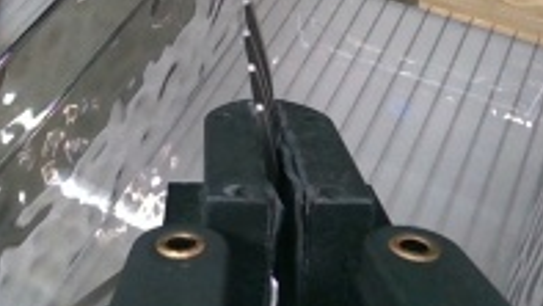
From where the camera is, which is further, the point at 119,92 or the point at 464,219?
the point at 464,219

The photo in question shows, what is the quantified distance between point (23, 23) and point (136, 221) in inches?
5.48

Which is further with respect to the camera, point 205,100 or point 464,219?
point 205,100

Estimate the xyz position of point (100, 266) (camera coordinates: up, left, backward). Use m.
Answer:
(-0.045, 0.069, -0.238)

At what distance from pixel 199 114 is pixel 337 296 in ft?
0.658

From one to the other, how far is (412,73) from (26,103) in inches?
6.65

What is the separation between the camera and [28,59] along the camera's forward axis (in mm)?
209

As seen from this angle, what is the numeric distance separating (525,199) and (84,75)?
174 mm

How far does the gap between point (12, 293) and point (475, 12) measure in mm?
237

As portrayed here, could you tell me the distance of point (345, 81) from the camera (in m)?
0.279

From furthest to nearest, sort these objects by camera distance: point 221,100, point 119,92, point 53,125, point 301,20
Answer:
1. point 301,20
2. point 221,100
3. point 119,92
4. point 53,125

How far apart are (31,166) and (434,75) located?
18.0cm

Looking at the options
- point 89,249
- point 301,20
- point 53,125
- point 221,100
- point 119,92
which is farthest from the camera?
point 301,20

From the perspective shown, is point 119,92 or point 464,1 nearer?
point 119,92

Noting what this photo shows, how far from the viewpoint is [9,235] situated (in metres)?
0.193

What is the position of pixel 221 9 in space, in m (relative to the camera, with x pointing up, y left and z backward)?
(0.067, 0.023, -0.273)

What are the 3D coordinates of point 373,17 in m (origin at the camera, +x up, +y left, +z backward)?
(0.067, -0.049, -0.298)

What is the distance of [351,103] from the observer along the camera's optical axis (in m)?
0.273

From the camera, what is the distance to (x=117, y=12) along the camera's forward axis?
0.811ft

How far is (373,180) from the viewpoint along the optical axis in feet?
0.830

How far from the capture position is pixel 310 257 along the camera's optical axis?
79 mm

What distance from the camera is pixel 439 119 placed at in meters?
0.267

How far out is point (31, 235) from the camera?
0.675ft
